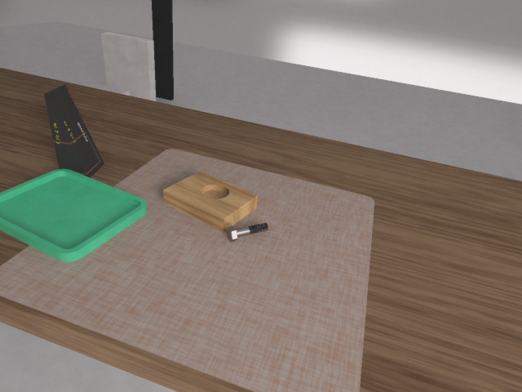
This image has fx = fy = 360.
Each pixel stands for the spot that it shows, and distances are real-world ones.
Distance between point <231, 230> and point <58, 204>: 21cm
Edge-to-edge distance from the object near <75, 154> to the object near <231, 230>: 22cm
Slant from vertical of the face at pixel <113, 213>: 90 degrees
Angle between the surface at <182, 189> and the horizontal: 0 degrees
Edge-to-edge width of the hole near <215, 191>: 4cm
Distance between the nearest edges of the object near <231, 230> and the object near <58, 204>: 11cm
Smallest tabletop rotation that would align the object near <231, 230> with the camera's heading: 59 degrees
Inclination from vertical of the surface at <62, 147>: 0 degrees
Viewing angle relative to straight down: 59 degrees
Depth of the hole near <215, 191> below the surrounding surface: 1cm
